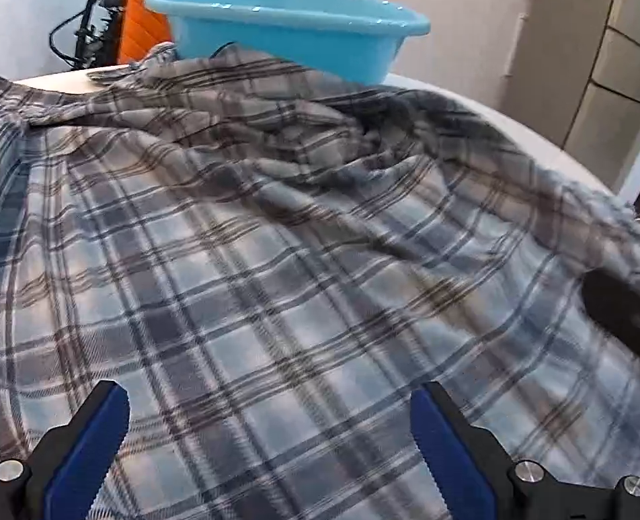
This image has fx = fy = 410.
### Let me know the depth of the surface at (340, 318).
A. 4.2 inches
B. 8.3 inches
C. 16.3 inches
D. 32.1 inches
B

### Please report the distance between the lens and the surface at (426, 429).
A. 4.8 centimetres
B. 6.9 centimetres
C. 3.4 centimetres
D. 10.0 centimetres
D

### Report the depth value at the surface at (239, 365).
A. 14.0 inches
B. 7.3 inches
B

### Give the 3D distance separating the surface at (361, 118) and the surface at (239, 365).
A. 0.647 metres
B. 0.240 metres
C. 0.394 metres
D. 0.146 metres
B

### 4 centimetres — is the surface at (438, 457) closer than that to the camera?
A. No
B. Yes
A

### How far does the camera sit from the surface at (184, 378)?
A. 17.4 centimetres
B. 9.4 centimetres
A

